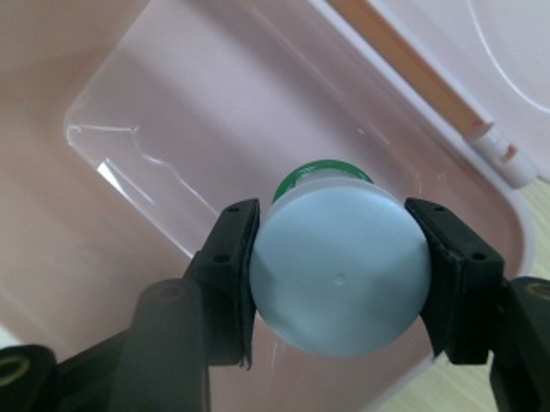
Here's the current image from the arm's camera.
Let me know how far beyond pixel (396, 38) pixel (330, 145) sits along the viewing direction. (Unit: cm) 12.7 cm
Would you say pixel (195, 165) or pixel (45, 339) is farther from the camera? pixel (195, 165)
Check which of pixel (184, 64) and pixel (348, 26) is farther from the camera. pixel (184, 64)
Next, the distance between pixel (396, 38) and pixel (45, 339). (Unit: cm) 16.1 cm
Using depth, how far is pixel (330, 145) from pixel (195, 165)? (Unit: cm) 8.9 cm
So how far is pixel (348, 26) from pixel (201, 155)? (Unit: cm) 15.9 cm
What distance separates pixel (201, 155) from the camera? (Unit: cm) 24.6 cm
